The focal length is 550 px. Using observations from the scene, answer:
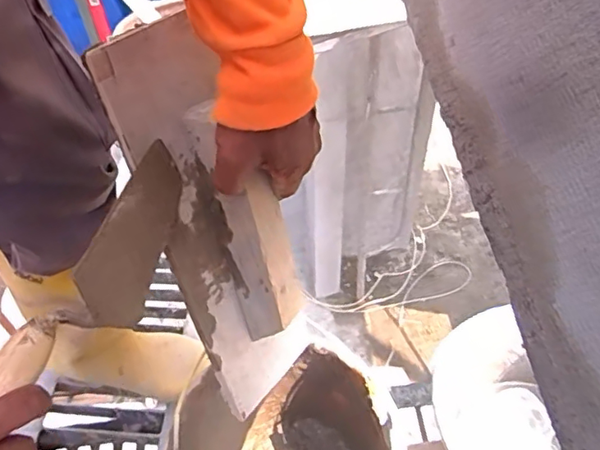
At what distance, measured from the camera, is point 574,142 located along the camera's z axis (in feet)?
0.773

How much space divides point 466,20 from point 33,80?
34.8 cm

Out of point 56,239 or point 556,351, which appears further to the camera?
point 56,239

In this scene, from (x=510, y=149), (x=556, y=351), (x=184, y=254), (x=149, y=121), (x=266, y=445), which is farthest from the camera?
(x=266, y=445)

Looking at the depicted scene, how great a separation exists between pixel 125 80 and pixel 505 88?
0.262 meters

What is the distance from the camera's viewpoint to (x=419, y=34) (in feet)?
1.581

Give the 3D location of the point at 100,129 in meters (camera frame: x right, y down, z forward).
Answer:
(-0.192, -0.092, 0.520)

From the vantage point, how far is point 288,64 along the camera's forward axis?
36.3 cm

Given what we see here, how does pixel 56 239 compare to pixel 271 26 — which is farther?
pixel 56 239

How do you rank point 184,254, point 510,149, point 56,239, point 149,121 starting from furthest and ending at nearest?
point 56,239, point 184,254, point 149,121, point 510,149

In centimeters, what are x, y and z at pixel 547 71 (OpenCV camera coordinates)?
(11.4, -7.0, 25.6)

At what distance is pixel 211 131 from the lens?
0.446m

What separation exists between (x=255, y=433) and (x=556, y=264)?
0.651m

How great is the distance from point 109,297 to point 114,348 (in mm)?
457

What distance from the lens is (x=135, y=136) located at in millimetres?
418

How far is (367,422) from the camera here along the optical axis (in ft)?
2.315

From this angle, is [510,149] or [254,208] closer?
[510,149]

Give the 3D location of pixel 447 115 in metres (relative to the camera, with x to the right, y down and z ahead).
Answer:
(0.110, -0.081, 0.411)

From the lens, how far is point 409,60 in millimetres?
2402

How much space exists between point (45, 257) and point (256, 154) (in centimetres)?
26.7

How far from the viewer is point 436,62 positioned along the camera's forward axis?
434mm

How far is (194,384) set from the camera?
0.687m

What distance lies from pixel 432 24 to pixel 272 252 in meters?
0.231
